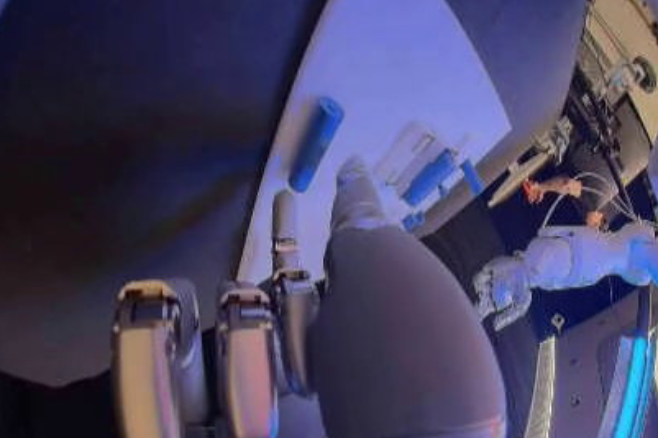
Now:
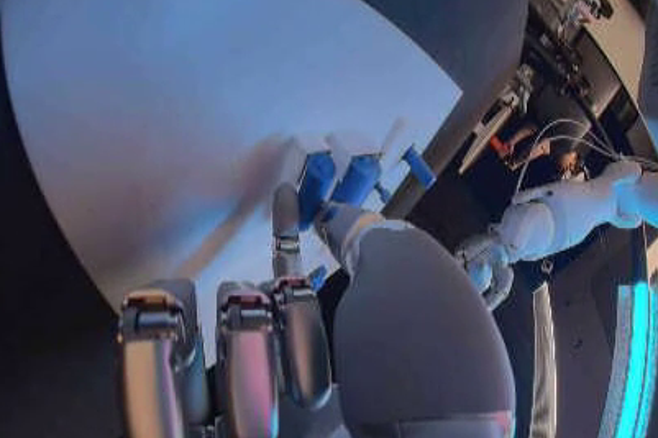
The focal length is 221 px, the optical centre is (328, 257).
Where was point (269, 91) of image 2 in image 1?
[422, 82]
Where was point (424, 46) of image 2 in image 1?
[497, 85]
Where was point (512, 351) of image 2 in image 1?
[511, 392]
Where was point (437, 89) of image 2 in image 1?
[496, 118]
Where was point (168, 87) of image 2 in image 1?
[391, 51]
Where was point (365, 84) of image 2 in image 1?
[460, 99]
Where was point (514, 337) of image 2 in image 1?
[515, 378]
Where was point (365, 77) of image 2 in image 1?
[462, 95]
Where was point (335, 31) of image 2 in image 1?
[461, 63]
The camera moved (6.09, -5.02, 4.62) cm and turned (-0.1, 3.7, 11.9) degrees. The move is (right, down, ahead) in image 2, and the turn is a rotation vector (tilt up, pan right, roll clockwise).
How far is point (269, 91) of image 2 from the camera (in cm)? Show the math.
Same point in image 1: (422, 82)
Lens distortion: too large to triangulate
Estimated depth ≈ 8.4 cm
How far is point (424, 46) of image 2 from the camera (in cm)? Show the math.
Same point in image 1: (497, 85)
Lens distortion: too large to triangulate
Estimated depth ≈ 12.8 cm
